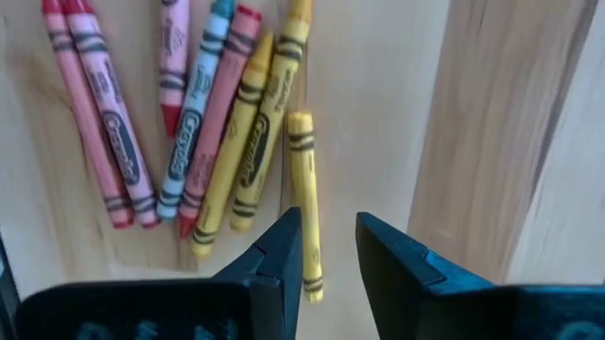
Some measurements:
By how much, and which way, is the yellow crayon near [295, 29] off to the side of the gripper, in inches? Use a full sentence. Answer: The lateral offset of the yellow crayon near [295, 29] from the gripper fingertips is 0.6 inches to the left.
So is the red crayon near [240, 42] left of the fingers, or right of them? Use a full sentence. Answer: Relative to my fingers, the red crayon near [240, 42] is on my left.
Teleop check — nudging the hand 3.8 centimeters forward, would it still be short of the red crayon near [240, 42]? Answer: No.
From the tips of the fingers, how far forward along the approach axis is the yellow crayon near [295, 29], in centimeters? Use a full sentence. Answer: To be level with the yellow crayon near [295, 29], the gripper must still advance 1.6 centimeters.
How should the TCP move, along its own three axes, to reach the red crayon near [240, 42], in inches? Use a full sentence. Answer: Go 1.3 inches to the left, 2.3 inches up and 0.6 inches forward.
